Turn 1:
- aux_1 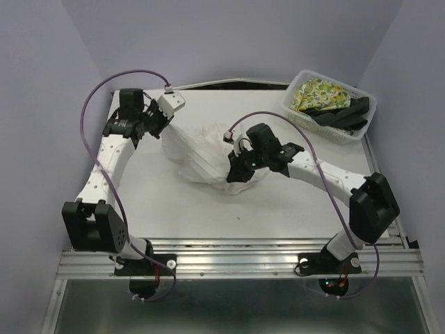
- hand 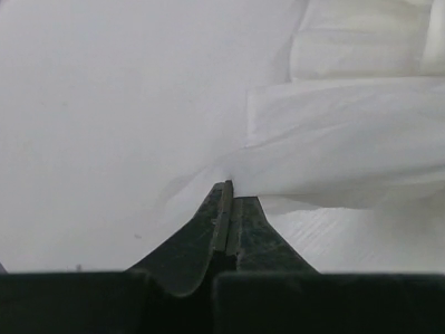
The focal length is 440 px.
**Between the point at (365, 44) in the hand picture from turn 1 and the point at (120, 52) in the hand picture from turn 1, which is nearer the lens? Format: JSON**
{"answer": "point at (365, 44) in the hand picture from turn 1"}

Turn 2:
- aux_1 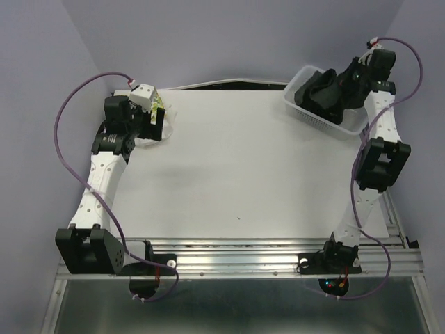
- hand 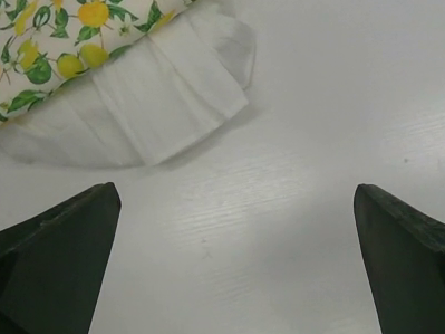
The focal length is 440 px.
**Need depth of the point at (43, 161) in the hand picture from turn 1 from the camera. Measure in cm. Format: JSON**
{"answer_cm": 46.5}

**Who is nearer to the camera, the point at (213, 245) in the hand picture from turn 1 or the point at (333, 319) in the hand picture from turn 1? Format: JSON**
{"answer": "point at (333, 319) in the hand picture from turn 1"}

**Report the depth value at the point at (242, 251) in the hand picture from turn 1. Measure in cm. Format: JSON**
{"answer_cm": 8.8}

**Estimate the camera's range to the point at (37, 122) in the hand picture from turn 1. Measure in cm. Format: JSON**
{"answer_cm": 46.7}

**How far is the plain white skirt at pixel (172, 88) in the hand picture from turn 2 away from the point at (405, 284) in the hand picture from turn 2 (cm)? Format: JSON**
{"answer_cm": 28.1}

